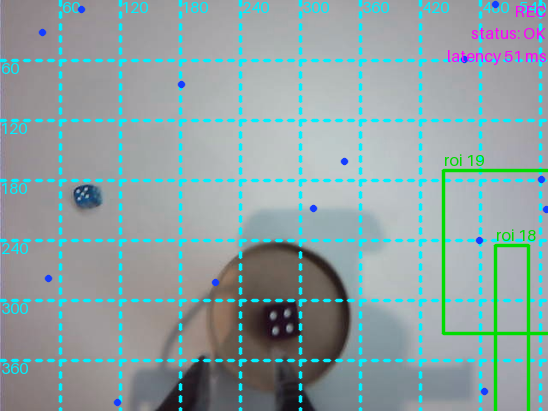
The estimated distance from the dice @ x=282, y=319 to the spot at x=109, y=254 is 14.9 centimeters.
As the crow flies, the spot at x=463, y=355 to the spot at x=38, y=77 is 33.4 centimeters.
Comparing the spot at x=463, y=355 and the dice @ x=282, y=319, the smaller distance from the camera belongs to the dice @ x=282, y=319.
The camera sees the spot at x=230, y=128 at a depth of 26.7 centimeters.
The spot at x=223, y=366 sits 22.9 centimeters from the camera.
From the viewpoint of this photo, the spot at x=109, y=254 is 24.4 centimeters away.
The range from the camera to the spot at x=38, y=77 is 27.5 centimeters.
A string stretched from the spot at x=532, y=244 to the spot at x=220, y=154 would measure 20.9 centimeters.
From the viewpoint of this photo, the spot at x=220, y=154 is 26.2 centimeters away.
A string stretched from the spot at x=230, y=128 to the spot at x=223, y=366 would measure 15.1 centimeters.
